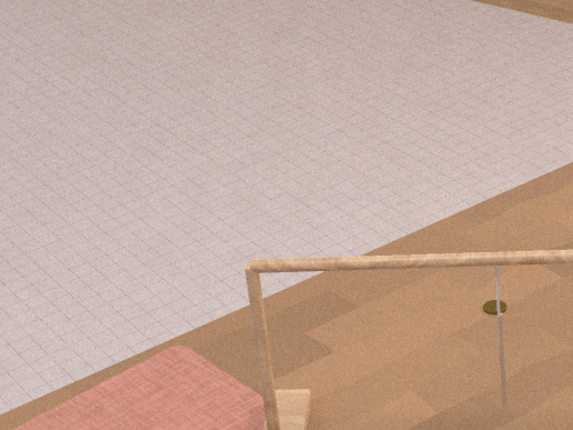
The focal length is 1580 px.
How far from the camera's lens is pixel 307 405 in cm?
115.6

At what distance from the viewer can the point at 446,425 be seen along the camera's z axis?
1135 mm

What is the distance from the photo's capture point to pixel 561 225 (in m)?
1.36

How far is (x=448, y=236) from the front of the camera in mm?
1366

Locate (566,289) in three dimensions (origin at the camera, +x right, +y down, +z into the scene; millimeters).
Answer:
(227, 60, 1272)

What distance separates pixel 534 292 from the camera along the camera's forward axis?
1273mm

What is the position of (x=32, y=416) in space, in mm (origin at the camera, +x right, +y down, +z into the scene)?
(-191, 152, 1201)

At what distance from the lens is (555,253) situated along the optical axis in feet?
3.27

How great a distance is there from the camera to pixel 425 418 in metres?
1.15

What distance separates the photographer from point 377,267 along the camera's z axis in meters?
1.01

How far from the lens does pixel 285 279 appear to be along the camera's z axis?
2.95 m

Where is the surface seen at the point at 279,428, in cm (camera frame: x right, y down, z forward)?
(-0.5, 14.7, 109.2)
